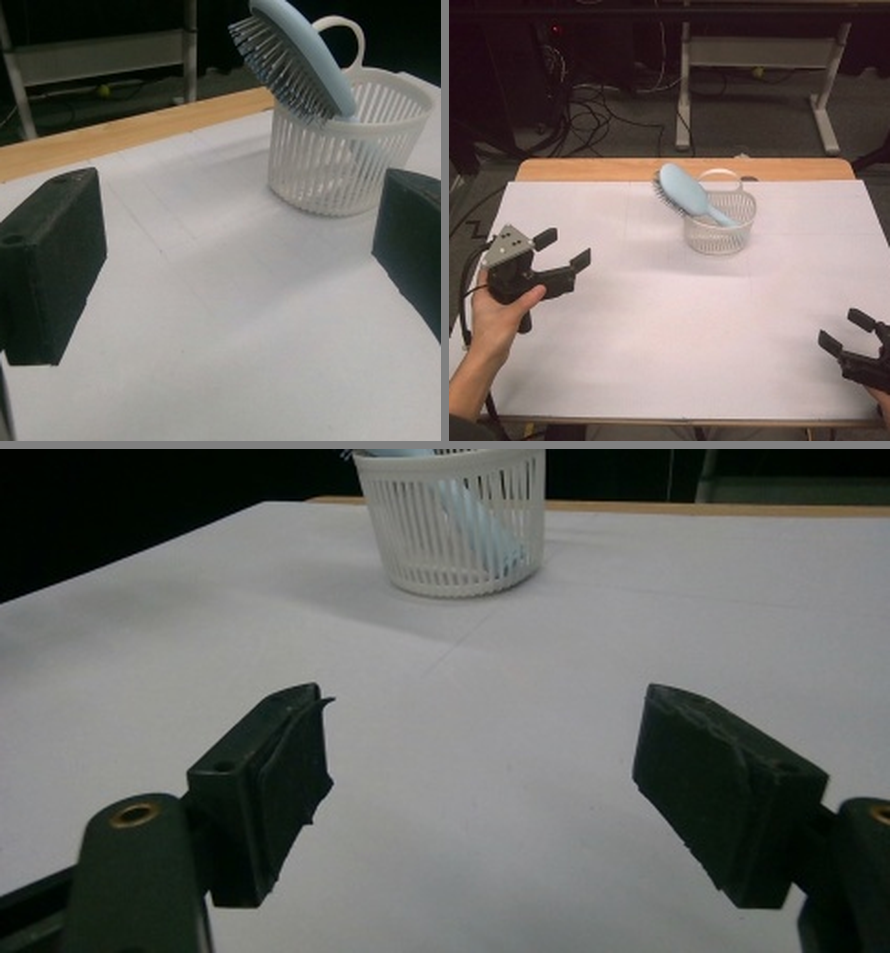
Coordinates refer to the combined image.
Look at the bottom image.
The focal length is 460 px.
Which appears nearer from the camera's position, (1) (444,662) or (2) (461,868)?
(2) (461,868)

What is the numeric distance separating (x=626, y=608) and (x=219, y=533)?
50.3 centimetres

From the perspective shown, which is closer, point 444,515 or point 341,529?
point 444,515

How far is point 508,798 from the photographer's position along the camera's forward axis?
178mm

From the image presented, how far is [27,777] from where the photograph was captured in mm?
235

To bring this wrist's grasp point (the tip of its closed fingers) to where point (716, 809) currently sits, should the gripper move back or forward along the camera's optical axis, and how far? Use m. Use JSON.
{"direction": "back", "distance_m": 0.036}

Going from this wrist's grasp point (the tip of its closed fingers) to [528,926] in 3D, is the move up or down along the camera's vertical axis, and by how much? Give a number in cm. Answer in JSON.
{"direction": "down", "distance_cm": 6.3}

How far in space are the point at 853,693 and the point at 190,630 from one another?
0.407 meters

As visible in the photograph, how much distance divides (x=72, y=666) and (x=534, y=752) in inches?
13.47

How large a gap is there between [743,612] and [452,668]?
16.9cm

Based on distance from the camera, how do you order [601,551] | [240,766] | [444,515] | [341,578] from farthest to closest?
[341,578] → [601,551] → [444,515] → [240,766]

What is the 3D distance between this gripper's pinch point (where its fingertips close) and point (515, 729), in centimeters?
10.0

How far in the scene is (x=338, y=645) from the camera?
296mm

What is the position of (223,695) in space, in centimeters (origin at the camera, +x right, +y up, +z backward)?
(-13.1, 0.3, -27.0)

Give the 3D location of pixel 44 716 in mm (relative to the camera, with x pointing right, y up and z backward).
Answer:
(-246, -10, -280)

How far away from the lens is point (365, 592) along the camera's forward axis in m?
0.356

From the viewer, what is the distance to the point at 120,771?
0.228m

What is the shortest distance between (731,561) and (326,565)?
0.325 m

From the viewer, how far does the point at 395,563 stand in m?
0.334

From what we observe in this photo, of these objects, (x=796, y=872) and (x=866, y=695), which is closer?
(x=796, y=872)

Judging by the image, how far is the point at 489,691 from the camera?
0.766ft

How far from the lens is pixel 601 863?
152 mm

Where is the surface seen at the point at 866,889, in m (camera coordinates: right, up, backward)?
(0.050, -0.022, -0.054)

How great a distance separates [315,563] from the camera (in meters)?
0.431

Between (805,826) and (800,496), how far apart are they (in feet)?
5.617

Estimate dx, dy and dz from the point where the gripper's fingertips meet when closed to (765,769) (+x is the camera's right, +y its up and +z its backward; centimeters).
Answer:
(3.8, -0.4, 4.6)

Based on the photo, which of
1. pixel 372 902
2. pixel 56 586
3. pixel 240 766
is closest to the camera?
pixel 240 766
